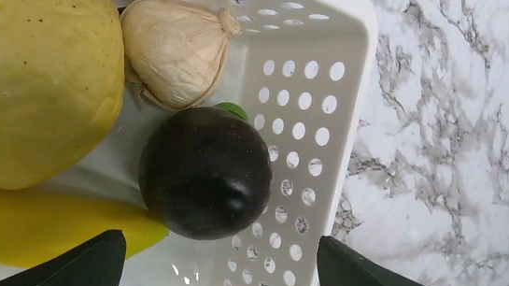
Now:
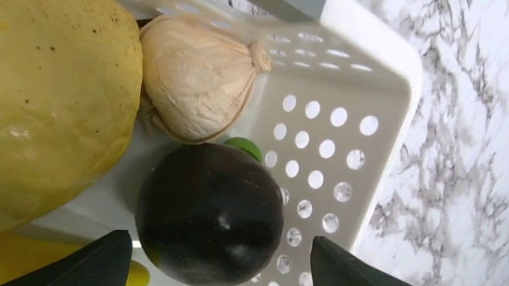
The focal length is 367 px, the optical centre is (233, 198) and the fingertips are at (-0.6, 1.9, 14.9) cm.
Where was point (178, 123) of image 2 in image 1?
[164, 91]
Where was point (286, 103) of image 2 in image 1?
[266, 68]
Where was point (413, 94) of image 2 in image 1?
[370, 36]
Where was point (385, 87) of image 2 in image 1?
[345, 32]
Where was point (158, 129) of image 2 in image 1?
[150, 101]
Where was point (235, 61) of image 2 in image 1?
[206, 28]
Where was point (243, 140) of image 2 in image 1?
[230, 104]
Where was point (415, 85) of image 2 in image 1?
[370, 27]
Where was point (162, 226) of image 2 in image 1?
[160, 183]
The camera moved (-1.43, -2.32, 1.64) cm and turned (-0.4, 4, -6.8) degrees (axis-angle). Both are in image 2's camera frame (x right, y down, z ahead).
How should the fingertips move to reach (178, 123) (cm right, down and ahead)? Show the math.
Match in image 1: (164, 91)
Lens distortion: small
Without the rotation = (164, 91) rotated by (0.4, -4, 6.8) degrees = (151, 78)
Shift in y = 78 - 123 = -45 px
Pixels from centre = 78 - 198 = -120 px
Depth = (focal length * move down - pixels from centre * move ahead) / shift = (367 * (-2.32) - (-120) * 1.64) / (-45) = (-851.44 - (-196.8)) / (-45) = -654.64 / (-45) = 14.5 cm
Right of the camera = (x - centre x) * depth / focal length = (178 - 233) * 14.5 / 367 = -2.2 cm
Down from the camera = (y - centre y) * depth / focal length = (123 - 198) * 14.5 / 367 = -3.0 cm
Offset = (right, down, depth) - fingertips = (-2.2, -3.0, 14.5) - (-0.6, 1.9, 14.9) = (-1.6, -4.9, -0.4) cm
Would the fingertips close on that exact spot? no
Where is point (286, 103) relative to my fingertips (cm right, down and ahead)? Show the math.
Match in image 1: (266, 68)
Lens distortion: small
Without the rotation = (266, 68) rotated by (0.4, -4, 6.8) degrees = (256, 69)
Shift in y = 69 - 103 = -34 px
Pixels from centre = 69 - 198 = -129 px
Depth = (focal length * move down - pixels from centre * move ahead) / shift = (367 * (-2.32) - (-129) * 1.64) / (-34) = (-851.44 - (-211.56)) / (-34) = -639.88 / (-34) = 18.8 cm
Right of the camera = (x - centre x) * depth / focal length = (286 - 233) * 18.8 / 367 = 2.7 cm
Down from the camera = (y - centre y) * depth / focal length = (103 - 198) * 18.8 / 367 = -4.9 cm
Offset = (right, down, depth) - fingertips = (2.7, -4.9, 18.8) - (-0.6, 1.9, 14.9) = (3.3, -6.8, 3.9) cm
Would the fingertips close on that exact spot? no
